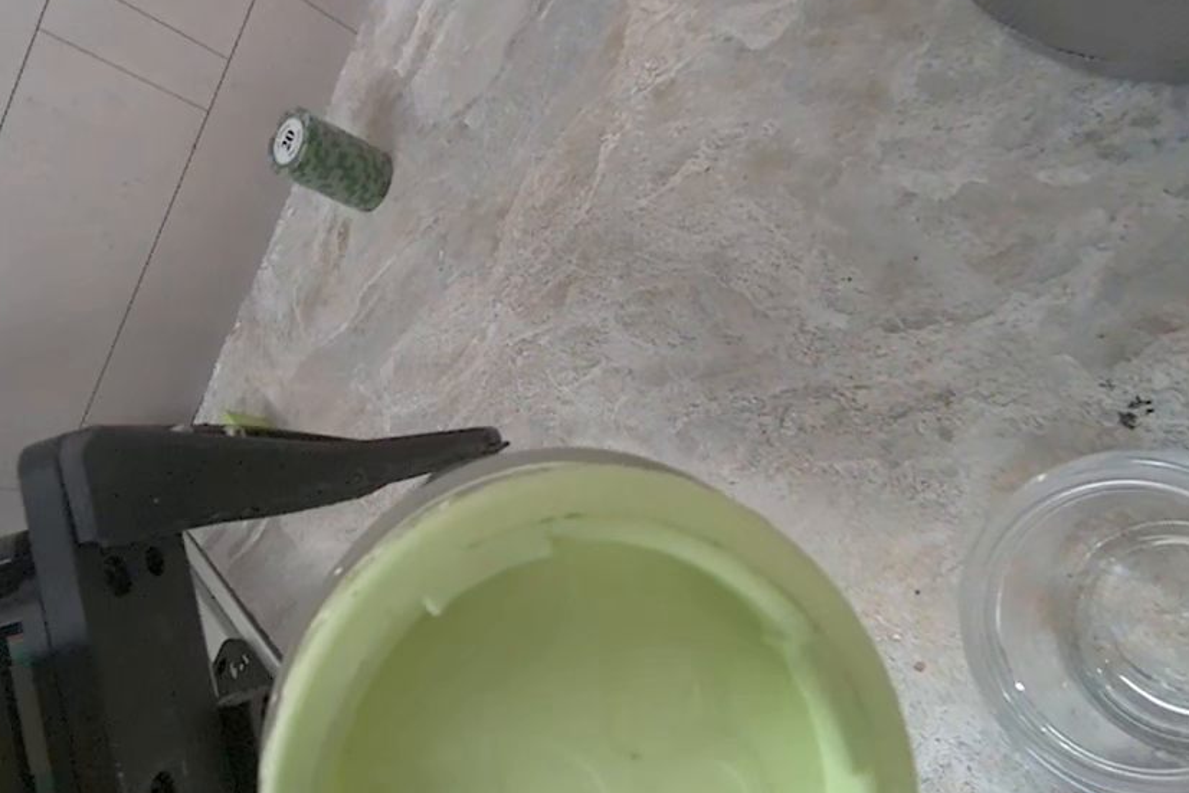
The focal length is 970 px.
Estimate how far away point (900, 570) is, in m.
0.37
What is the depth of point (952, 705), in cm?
35.2
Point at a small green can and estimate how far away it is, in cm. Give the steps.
Position in the image: (317, 151)
Edges: (274, 132), (388, 191)
Apparent size = sqrt((388 - 274)**2 + (191 - 132)**2) = 128 px
Actual size ~ 7.6 cm
Distance = focal length * actual size / apparent size = 970 * 7.6 / 128 = 57.6 cm
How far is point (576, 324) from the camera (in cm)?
49.7
